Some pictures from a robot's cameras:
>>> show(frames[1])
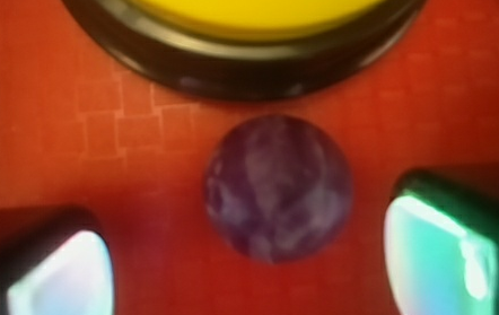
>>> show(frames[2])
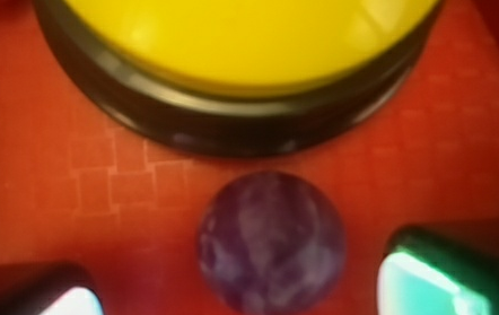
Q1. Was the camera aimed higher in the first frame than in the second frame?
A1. no

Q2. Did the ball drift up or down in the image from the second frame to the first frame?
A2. up

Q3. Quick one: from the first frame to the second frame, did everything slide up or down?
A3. down

